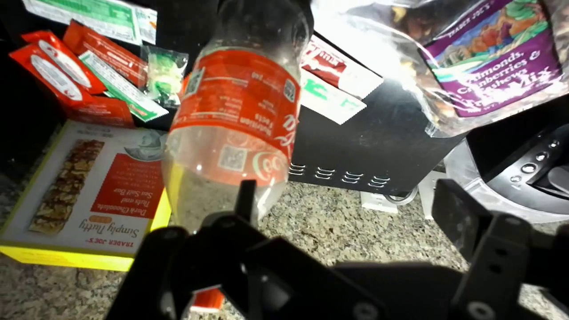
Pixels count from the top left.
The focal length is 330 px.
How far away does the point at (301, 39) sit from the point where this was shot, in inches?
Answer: 8.6 inches, roughly.
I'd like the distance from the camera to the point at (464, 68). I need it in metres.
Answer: Close to 0.233 metres.
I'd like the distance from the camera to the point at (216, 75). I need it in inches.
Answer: Looks like 6.6 inches.
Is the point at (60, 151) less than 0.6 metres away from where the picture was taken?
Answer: yes
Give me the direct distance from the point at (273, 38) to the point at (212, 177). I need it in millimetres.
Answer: 95 millimetres
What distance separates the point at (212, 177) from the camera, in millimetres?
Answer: 152 millimetres, roughly.
